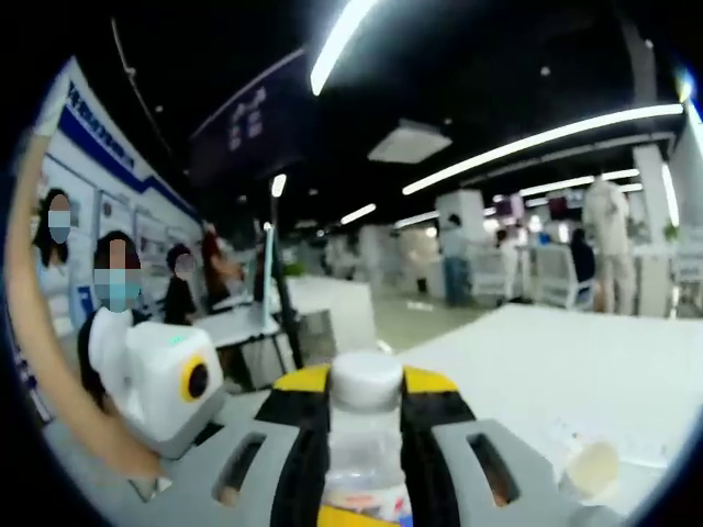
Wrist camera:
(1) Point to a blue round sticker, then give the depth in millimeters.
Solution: no blue round sticker in this image
